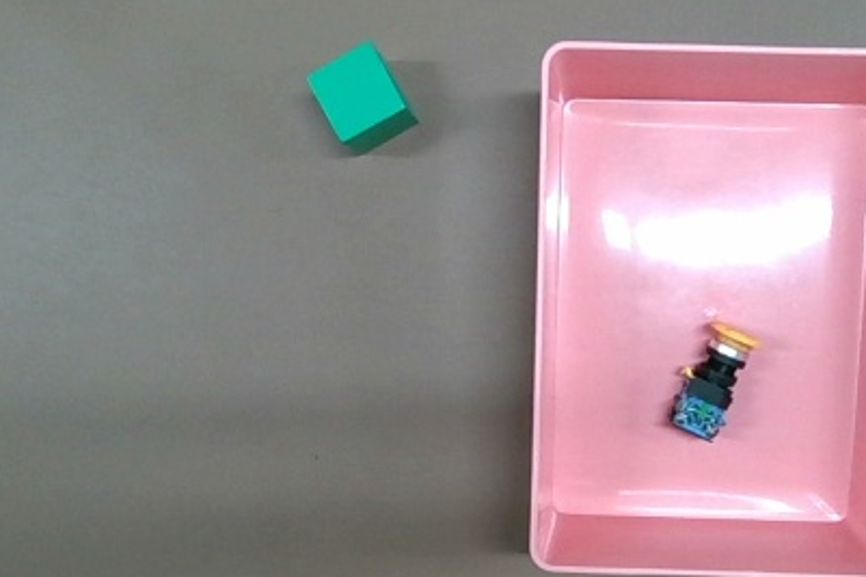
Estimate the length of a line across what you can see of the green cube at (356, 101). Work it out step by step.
Actual span ~ 5.0 cm
Opposite edges: (327, 118), (395, 80)
Span in the image = sqrt((395 - 327)**2 + (118 - 80)**2) = 78 px
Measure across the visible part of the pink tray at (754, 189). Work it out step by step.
Actual span ~ 32.1 cm
Opposite edges: (735, 574), (749, 49)
Span in the image = sqrt((749 - 735)**2 + (574 - 49)**2) = 525 px
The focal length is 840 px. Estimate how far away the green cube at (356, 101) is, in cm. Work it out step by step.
Distance from the camera = focal length * actual span / span in the image = 840 * 5.0 / 78 = 53.8 cm
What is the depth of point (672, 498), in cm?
61.7
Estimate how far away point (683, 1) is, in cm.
56.9
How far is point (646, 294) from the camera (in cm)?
59.7
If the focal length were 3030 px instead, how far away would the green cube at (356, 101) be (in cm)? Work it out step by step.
Distance from the camera = focal length * actual span / span in the image = 3030 * 5.0 / 78 = 194.2 cm
